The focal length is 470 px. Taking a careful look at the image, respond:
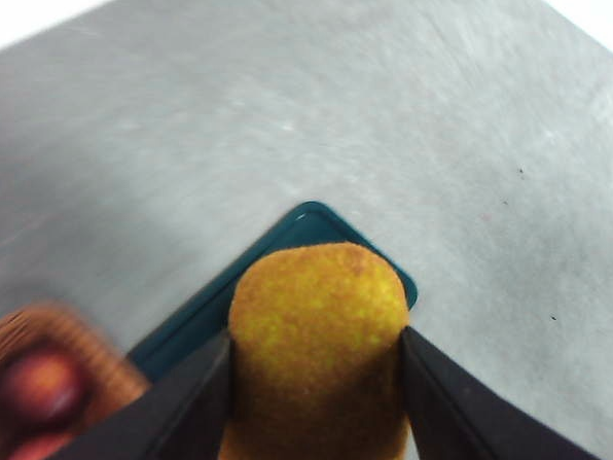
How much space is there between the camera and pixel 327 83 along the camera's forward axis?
62.6 centimetres

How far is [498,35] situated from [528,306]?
0.464 meters

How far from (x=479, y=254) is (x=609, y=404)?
0.205 m

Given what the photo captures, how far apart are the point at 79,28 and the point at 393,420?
0.629 meters

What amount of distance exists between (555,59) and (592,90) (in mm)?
77

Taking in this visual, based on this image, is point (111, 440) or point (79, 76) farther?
point (79, 76)

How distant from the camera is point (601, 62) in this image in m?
0.778

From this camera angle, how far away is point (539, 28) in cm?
78.6

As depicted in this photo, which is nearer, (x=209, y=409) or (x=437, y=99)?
(x=209, y=409)

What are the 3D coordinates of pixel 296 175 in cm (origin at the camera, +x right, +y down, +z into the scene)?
(-1.1, -6.4, 54.8)

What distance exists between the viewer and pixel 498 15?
77.7 cm

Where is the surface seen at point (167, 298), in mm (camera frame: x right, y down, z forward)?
(-133, 66, 452)

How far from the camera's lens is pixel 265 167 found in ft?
1.787

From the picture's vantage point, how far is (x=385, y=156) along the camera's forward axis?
1.930 ft

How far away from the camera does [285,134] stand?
573mm

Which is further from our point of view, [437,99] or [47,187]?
[437,99]

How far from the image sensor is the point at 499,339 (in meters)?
0.502
